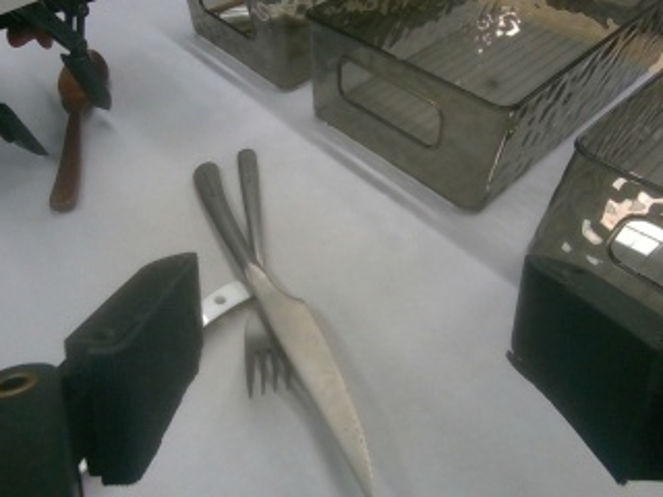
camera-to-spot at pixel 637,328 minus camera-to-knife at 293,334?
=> approximately -14.2 cm
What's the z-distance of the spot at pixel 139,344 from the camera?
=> approximately 7.0 cm
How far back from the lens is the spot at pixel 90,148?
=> approximately 32.8 cm
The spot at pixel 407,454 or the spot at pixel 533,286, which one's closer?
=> the spot at pixel 533,286
